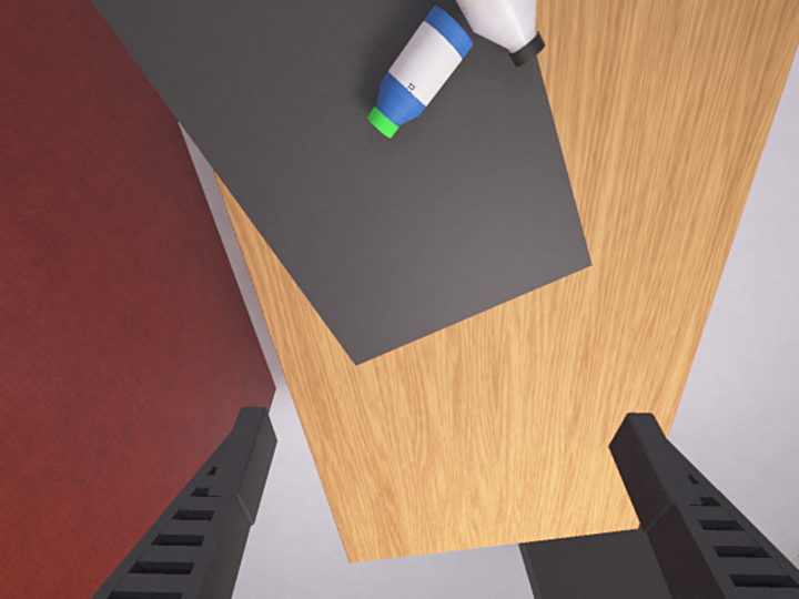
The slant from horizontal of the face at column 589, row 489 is 0°.
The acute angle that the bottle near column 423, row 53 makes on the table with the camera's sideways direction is 51°.
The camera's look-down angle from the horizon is 59°.
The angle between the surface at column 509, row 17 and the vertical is 57°.
